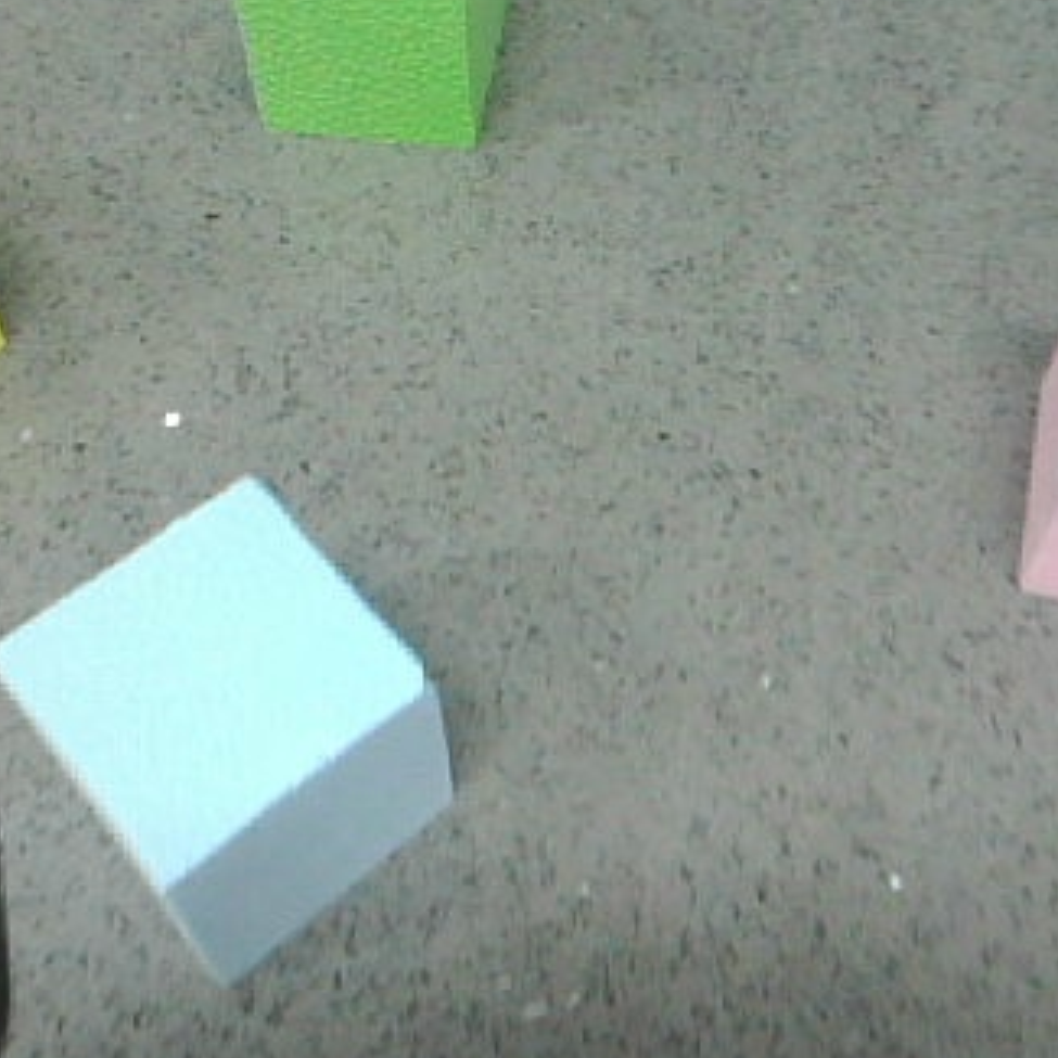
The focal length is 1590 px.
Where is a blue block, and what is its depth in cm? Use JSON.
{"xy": [226, 701], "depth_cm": 28.9}
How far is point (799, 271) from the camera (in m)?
0.419
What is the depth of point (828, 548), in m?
0.374
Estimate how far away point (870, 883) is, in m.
0.332
